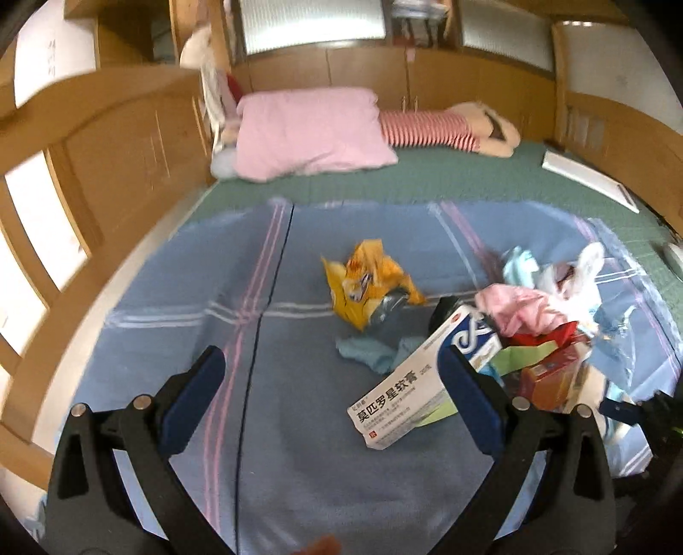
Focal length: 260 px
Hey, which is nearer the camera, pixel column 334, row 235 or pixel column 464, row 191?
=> That's pixel column 334, row 235.
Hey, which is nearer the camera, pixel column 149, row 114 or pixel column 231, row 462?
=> That's pixel column 231, row 462.
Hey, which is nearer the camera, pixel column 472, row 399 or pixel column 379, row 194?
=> That's pixel column 472, row 399.
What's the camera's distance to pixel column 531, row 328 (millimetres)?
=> 206 millimetres, roughly.
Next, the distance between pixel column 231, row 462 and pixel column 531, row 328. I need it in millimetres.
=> 317 millimetres or so.
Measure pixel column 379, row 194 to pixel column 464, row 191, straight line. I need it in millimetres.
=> About 217 millimetres apart.
